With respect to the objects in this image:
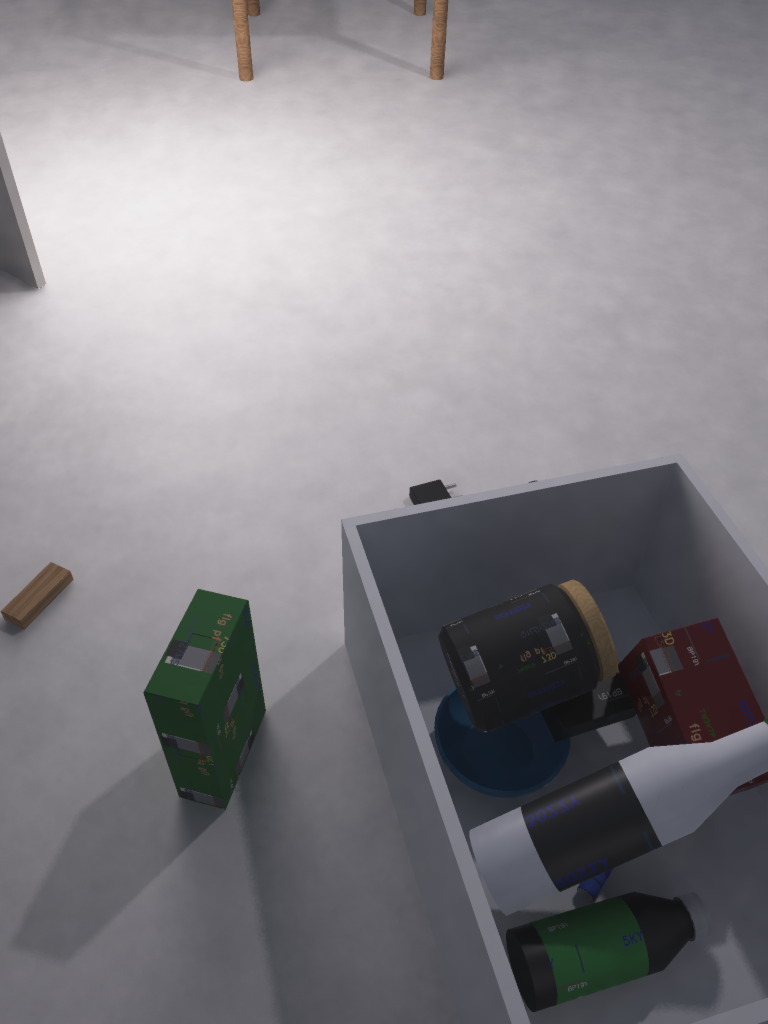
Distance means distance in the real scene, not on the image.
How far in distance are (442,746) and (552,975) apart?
190 mm

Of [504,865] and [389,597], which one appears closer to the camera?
[504,865]

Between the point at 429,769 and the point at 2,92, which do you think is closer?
the point at 429,769

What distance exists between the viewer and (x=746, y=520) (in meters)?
0.93

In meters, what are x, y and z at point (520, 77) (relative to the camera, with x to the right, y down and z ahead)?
(0.276, -0.877, 1.764)

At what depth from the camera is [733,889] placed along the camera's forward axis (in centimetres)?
66.1

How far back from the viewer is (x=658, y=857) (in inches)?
26.66

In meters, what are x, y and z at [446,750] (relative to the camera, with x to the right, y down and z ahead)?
(0.051, 0.196, 0.717)

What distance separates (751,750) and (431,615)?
12.13 inches

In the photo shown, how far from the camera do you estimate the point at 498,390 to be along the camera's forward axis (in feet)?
3.52

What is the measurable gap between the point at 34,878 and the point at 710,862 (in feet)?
1.70

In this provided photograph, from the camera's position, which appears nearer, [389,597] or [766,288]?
[389,597]

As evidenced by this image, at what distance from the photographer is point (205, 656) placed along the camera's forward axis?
612 mm

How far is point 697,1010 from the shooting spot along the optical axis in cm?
60.4

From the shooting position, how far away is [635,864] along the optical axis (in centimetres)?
67.3

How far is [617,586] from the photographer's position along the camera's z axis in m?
0.86

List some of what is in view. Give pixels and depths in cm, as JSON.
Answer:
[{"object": "box", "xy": [690, 688], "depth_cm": 63.4}, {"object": "bowl", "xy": [498, 752], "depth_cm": 73.2}]

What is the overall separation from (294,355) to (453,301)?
0.808 ft
